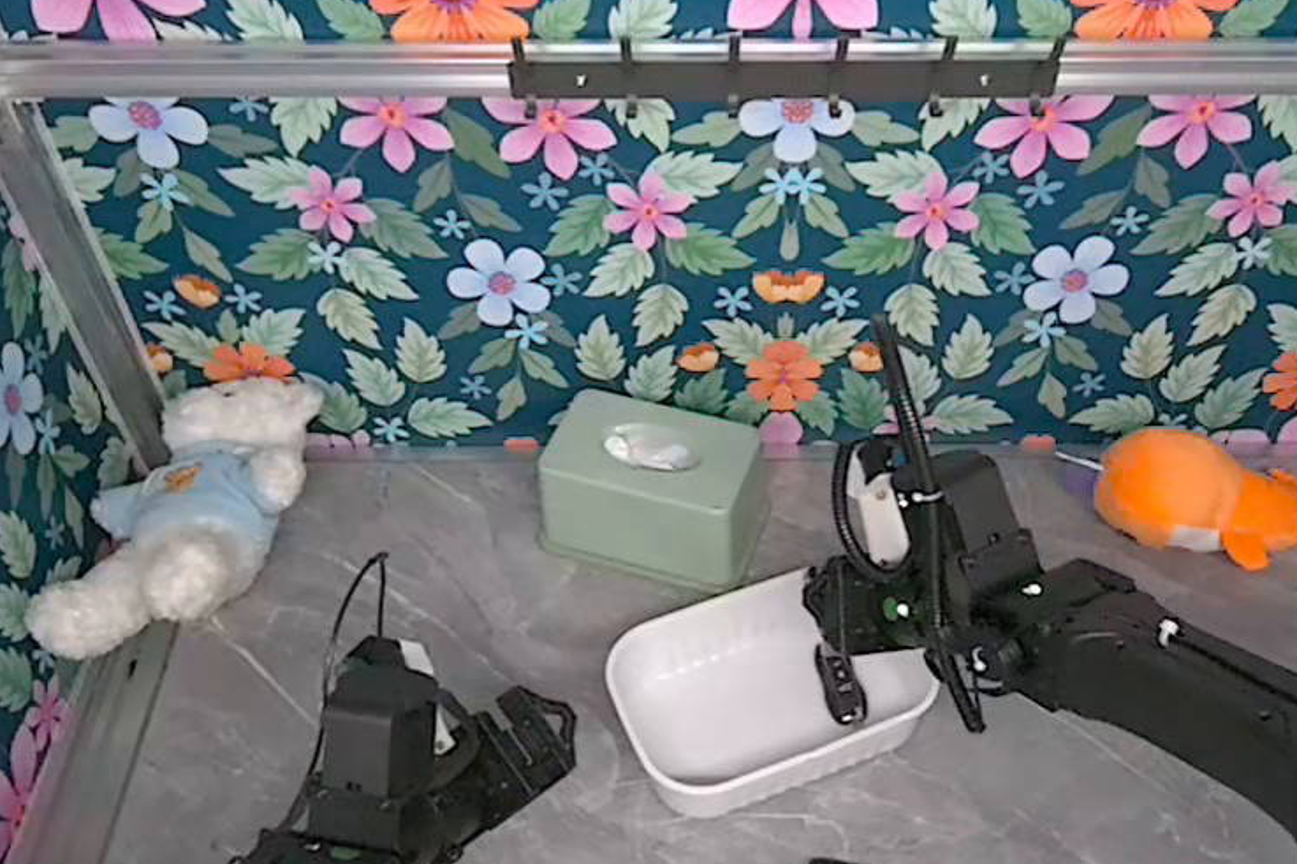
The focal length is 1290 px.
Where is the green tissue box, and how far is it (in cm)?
(632, 488), 108.6 cm
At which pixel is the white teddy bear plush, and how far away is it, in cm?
(185, 539), 97.4 cm
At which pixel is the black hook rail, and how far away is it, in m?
(629, 74), 0.938 m
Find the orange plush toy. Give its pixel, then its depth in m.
(1157, 484), 1.104 m
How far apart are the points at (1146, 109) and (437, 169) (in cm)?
56.0
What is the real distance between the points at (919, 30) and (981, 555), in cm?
43.2
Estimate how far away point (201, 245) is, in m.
1.08
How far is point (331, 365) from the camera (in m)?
1.18
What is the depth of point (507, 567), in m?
1.15
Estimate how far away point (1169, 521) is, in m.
1.10
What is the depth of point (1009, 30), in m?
0.94
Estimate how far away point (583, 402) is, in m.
1.15
